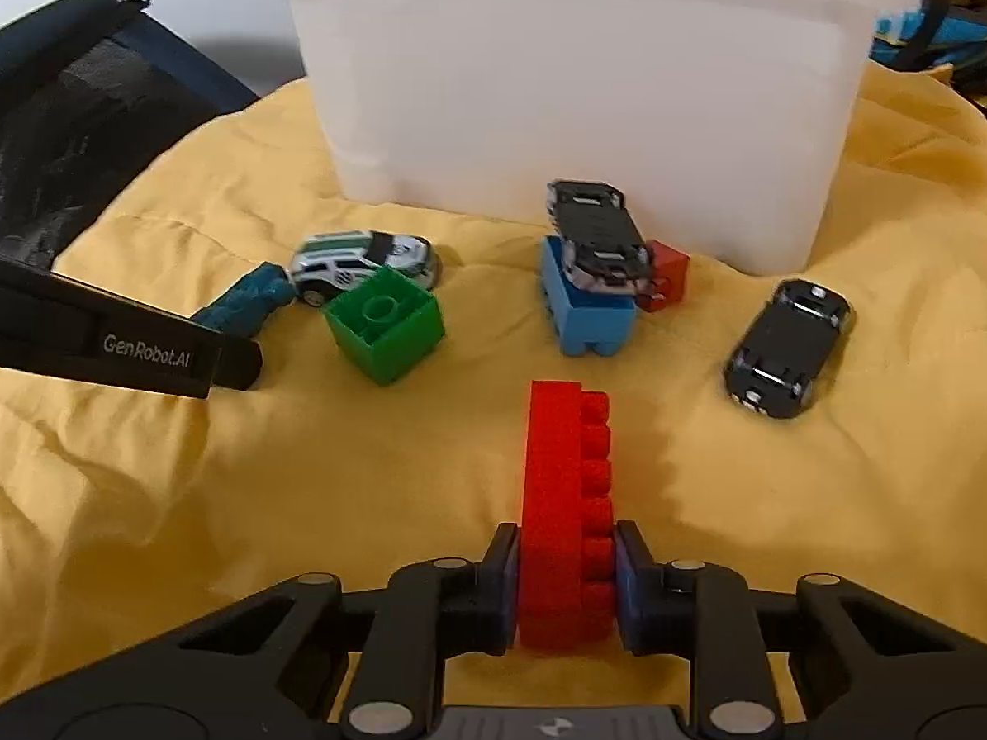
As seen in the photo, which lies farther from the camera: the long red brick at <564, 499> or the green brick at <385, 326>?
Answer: The green brick.
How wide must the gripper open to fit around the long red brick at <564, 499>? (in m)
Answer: 0.02 meters, roughly.
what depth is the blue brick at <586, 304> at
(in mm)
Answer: About 208 millimeters from the camera.
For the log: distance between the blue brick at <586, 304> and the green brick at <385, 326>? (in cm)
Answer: They're about 7 centimeters apart.
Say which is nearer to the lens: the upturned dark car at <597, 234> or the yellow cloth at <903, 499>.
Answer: the yellow cloth
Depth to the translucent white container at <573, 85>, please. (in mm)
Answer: Estimated at 217 millimeters.
